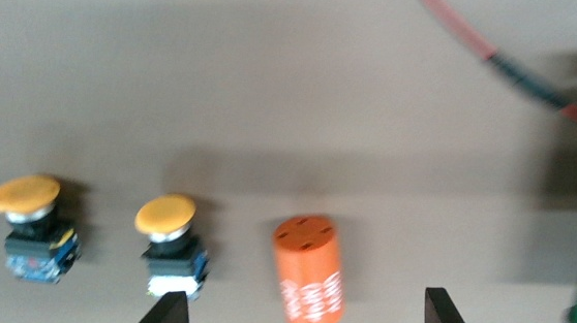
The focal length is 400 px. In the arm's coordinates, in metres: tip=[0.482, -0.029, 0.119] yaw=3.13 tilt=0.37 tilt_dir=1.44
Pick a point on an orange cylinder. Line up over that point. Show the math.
Orange cylinder: pixel (309, 273)
Spot straight below the gripper: (327, 153)
Gap right in the picture ≈ -0.011 m
Gap up in the picture ≈ -0.071 m
Picture right, in the arm's axes = (cos(yaw), sin(yaw)) = (cos(3.13), sin(3.13)) = (-1.000, 0.012)
Picture up, in the arm's axes = (-sin(yaw), cos(yaw)) = (-0.012, -1.000)
Move = gap right * picture right + gap up * picture up = -0.011 * (-1.000, 0.012) + (-0.071) * (-0.012, -1.000) = (0.012, 0.071) m
Target = tip + move = (0.482, -0.029) + (0.012, 0.071) = (0.494, 0.042) m
Distance to move = sqrt(0.012^2 + 0.071^2) = 0.072 m
Lined up before moving (within 0.02 m)? 0.072 >= 0.02, so no
